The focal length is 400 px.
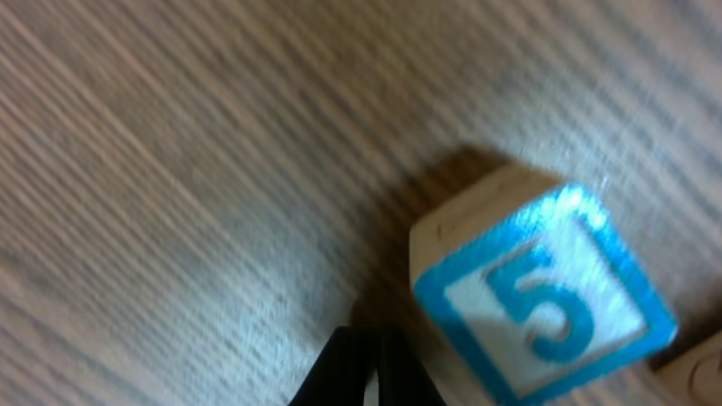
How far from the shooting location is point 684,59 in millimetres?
78

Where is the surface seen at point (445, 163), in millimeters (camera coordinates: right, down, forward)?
(19, -9, 87)

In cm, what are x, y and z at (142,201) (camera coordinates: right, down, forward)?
(-5.4, 0.0, 9.7)

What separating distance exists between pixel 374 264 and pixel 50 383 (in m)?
0.10

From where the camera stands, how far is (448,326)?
6.2cm

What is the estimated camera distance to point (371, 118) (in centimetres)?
8.7

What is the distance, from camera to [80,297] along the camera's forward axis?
105 millimetres

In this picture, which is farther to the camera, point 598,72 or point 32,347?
point 32,347

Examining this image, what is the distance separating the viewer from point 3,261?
0.347ft

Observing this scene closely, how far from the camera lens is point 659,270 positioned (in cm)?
8.6

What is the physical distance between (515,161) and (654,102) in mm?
29

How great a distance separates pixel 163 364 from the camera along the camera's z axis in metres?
0.11

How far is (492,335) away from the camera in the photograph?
2.44 inches

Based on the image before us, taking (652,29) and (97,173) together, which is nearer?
(652,29)

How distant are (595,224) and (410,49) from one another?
0.05m

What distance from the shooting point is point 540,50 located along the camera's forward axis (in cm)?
8.0

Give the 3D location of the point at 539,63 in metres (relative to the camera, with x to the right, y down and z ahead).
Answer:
(0.037, -0.029, 0.081)

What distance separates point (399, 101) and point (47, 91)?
85 mm

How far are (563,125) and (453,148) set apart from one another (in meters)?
0.02

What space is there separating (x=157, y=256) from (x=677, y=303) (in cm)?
12.4
